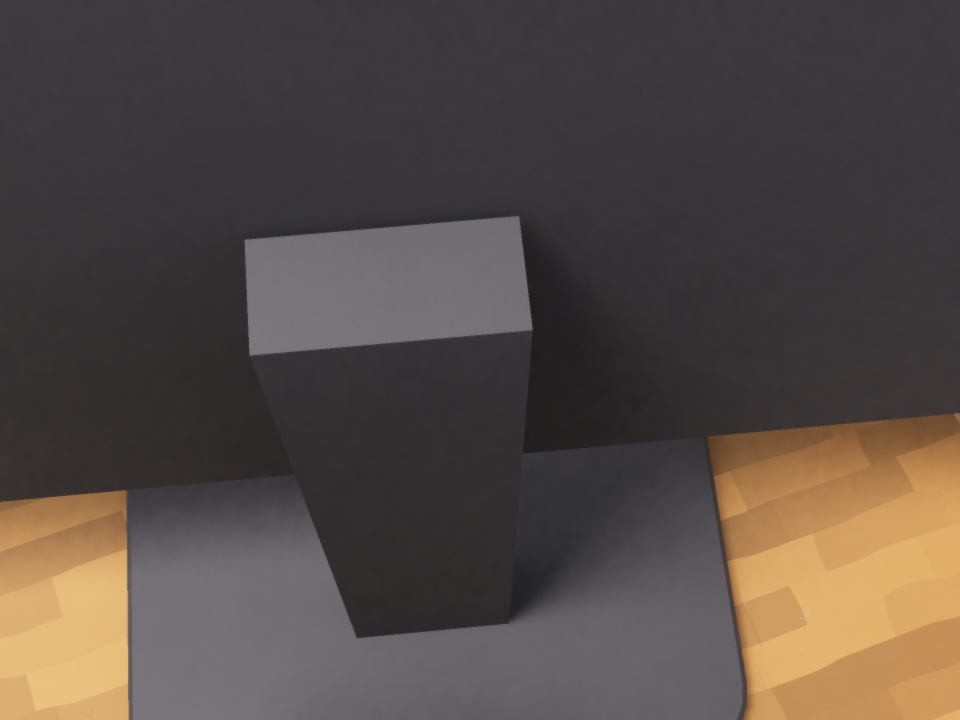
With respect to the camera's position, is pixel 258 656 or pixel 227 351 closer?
pixel 227 351

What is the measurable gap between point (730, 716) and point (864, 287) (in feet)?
0.739

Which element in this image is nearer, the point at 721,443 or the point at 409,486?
the point at 409,486

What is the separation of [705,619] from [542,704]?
0.067 meters

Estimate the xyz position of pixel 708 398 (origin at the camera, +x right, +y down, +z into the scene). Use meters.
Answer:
(0.064, 0.011, 0.418)

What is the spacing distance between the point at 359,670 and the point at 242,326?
0.228m

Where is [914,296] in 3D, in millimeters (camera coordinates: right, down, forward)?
(105, -15, 364)

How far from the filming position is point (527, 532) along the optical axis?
55.5cm

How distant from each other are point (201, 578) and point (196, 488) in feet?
0.113

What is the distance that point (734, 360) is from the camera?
39.3 centimetres

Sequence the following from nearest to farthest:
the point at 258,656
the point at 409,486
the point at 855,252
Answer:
the point at 855,252, the point at 409,486, the point at 258,656

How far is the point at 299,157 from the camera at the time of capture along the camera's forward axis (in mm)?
275

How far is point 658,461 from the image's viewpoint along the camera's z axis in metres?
0.565

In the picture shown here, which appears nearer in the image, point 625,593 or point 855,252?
point 855,252

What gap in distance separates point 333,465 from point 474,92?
125 mm

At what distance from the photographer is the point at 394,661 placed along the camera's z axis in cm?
53.7

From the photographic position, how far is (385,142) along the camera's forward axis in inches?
10.74

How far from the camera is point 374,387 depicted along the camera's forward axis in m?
0.312

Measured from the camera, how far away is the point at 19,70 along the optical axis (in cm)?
24.1

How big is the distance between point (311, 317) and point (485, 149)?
4.8 cm

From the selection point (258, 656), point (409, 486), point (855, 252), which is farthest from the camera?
point (258, 656)

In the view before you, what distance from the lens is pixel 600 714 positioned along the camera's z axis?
530mm

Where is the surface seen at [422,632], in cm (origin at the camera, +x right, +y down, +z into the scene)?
(-2.1, 9.8, 54.1)
